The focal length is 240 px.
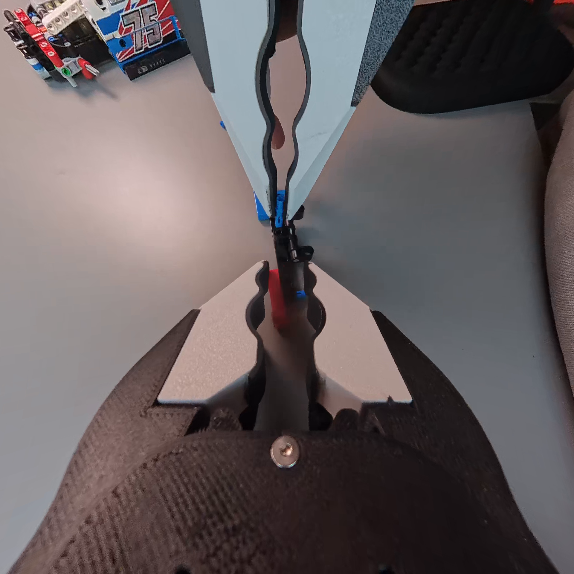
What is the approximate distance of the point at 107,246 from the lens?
0.172 meters

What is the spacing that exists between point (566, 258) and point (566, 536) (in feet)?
0.473

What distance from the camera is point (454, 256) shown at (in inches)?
6.57

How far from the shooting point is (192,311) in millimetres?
94

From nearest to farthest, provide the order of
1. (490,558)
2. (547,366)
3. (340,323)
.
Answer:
(490,558) < (340,323) < (547,366)

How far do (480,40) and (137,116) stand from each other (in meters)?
0.310

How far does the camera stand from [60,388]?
0.462 feet

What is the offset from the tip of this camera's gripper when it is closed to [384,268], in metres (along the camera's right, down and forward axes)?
(0.067, 0.001, 0.012)

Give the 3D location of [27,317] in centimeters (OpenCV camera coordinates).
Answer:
(-16.7, 2.0, 15.5)

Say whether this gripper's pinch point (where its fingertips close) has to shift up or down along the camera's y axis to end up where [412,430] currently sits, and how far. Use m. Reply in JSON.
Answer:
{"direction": "down", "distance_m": 0.049}

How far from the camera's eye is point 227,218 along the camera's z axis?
18.0 centimetres

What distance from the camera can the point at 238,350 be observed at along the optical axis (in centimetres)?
7.8

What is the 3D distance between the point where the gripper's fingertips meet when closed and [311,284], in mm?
36

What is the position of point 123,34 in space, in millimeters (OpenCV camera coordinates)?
(-145, -224, 213)

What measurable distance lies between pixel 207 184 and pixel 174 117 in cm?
8.4

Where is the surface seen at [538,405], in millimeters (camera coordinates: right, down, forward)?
(141, 66, 135)

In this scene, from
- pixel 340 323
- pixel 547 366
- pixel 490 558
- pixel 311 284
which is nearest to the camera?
pixel 490 558

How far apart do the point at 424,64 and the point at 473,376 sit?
0.247 meters

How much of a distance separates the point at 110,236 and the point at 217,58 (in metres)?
0.139

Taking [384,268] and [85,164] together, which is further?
[85,164]

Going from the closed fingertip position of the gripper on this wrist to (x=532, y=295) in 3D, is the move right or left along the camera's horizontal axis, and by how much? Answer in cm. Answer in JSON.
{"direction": "right", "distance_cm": 16.0}

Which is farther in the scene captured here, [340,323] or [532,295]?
[532,295]

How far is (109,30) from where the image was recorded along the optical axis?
0.207m

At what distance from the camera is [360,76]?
96mm

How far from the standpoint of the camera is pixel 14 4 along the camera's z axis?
0.903 feet

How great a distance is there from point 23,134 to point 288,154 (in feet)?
0.754

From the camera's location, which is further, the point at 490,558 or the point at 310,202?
the point at 310,202
